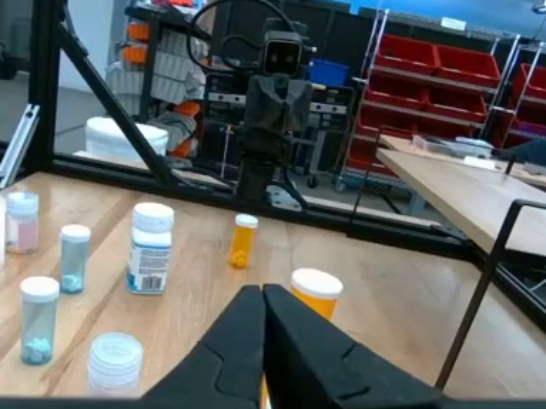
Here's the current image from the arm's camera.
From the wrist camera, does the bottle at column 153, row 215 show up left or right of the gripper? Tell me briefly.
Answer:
I'd say left.
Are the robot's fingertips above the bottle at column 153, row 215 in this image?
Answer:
No.
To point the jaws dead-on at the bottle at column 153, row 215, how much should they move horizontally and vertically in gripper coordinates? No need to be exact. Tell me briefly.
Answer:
Go 69 millimetres to the left and 91 millimetres down.
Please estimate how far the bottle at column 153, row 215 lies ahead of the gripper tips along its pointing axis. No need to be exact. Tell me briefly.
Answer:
The bottle at column 153, row 215: 315 millimetres.
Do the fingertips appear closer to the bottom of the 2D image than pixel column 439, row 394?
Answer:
No.
